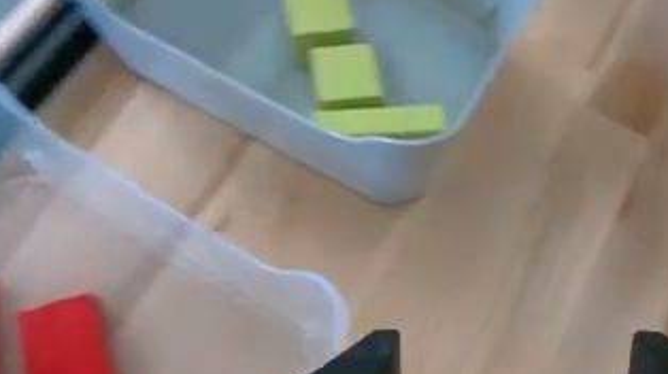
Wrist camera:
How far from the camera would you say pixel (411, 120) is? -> About 0.329 meters.
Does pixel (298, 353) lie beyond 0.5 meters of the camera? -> No.
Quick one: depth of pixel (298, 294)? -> About 0.314 meters.
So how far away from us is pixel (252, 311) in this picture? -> About 0.325 meters.
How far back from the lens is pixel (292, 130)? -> About 0.321 meters.
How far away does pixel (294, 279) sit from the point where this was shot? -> About 0.300 meters.
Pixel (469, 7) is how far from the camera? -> About 0.384 meters.
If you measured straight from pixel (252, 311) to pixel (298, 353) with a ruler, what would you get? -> About 0.029 meters.
